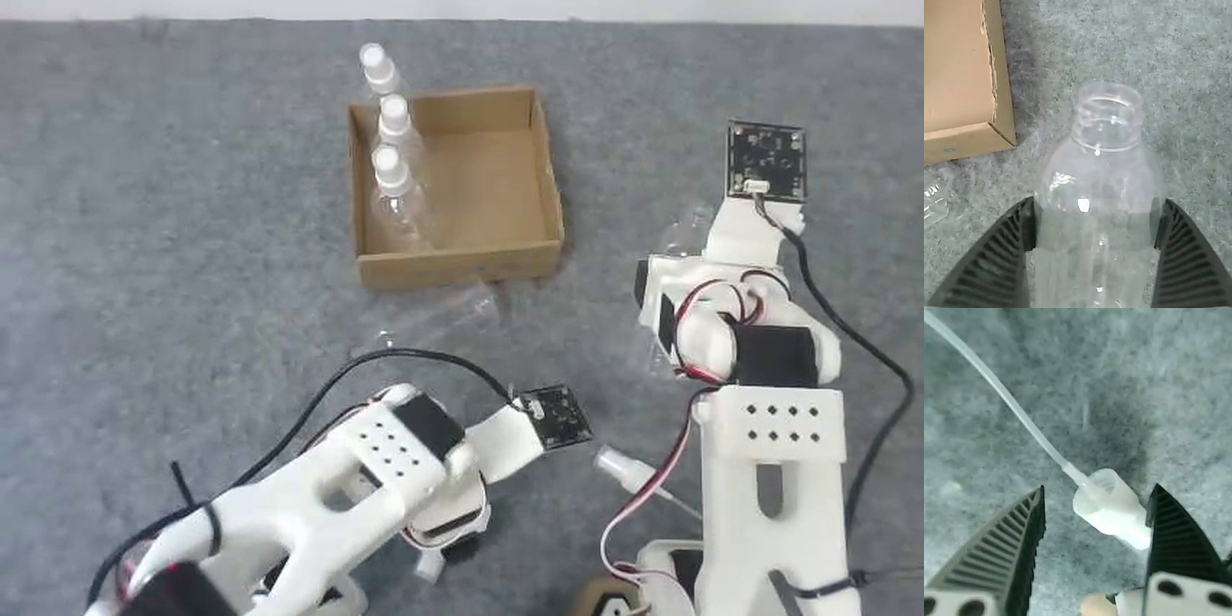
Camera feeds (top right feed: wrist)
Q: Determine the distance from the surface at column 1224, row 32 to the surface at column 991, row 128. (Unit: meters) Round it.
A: 0.18 m
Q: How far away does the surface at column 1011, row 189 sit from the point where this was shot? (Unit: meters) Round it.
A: 0.25 m
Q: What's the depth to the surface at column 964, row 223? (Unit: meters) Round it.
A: 0.26 m
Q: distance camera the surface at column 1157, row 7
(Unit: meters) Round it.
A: 0.26 m
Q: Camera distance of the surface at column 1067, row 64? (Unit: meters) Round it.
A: 0.26 m
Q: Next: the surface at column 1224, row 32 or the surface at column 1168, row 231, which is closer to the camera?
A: the surface at column 1168, row 231
